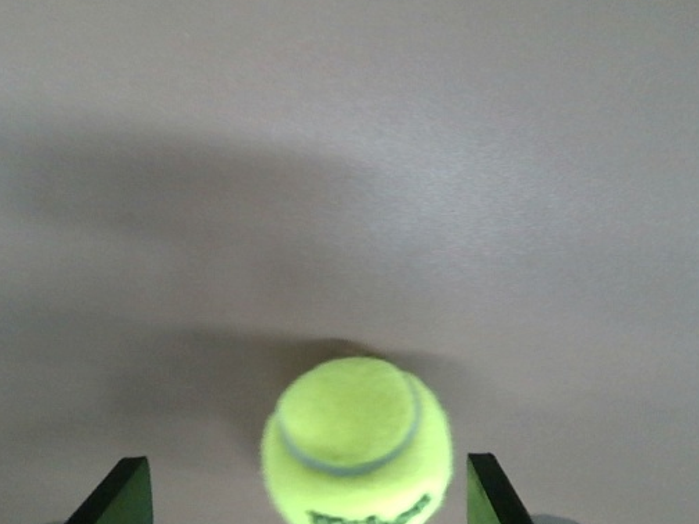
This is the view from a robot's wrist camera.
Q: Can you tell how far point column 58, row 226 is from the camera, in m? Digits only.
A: 0.204
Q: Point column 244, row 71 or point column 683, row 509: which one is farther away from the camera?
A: point column 683, row 509
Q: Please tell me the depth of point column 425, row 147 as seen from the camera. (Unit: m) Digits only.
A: 0.211
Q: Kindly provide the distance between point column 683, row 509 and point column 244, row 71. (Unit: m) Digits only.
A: 0.268
